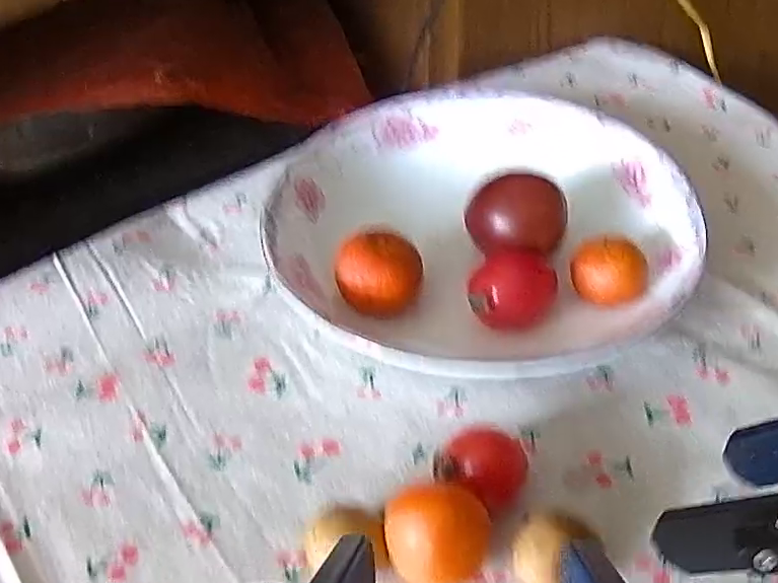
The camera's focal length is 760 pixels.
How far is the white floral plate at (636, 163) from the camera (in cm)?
30.1
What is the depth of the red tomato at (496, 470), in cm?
23.9
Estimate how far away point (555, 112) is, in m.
0.35
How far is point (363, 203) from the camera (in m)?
0.33
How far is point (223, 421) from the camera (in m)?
0.26
